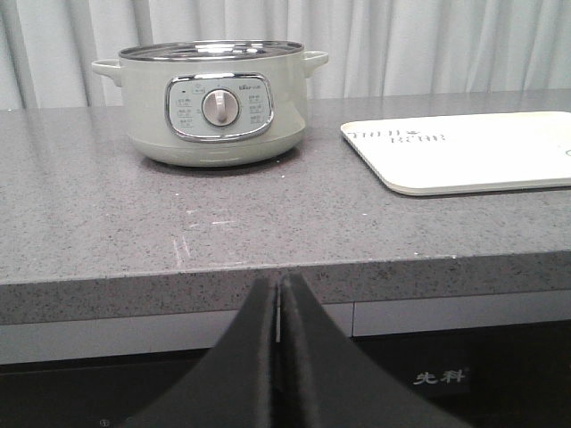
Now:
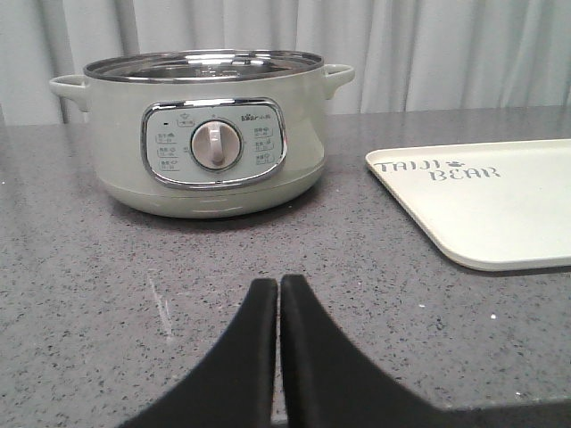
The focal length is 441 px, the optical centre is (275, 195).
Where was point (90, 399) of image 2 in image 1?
[142, 259]
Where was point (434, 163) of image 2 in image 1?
[396, 132]
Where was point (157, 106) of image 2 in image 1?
[176, 79]
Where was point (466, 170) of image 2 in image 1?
[420, 136]
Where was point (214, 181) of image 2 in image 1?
[219, 135]
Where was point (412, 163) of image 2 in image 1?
[378, 132]
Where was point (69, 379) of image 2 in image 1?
[126, 250]
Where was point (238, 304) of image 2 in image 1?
[237, 214]
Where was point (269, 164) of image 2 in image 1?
[260, 123]
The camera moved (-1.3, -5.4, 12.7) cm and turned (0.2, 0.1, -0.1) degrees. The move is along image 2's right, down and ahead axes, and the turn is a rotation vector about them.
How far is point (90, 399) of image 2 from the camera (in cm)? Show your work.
In image 1: (142, 259)
Lens distortion: small
With the camera's turn undone = (142, 259) rotated by (-0.2, -0.1, 0.1) degrees = (141, 260)
Parallax in y = 260 − 399 = -139 px
Pixels from centre = 260 − 195 = 65 px
Depth = (focal length × move down − pixels from centre × move ahead) ÷ parallax = (441 × (-5.4) − 65 × 12.7) ÷ (-139) = (-2381.4 − 825.5) ÷ (-139) = -3206.9 ÷ (-139) = 23.1 cm
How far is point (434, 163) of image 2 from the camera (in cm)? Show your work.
In image 1: (396, 132)
Lens distortion: small
With the camera's turn undone = (396, 132) rotated by (-0.2, -0.1, 0.1) degrees = (395, 134)
Parallax in x = 395 − 434 = -39 px
Pixels from centre = 395 − 275 = 120 px
Depth = (focal length × move right − pixels from centre × move ahead) ÷ parallax = (441 × (-1.3) − 120 × 12.7) ÷ (-39) = (-573.3 − 1524) ÷ (-39) = -2097.3 ÷ (-39) = 53.8 cm
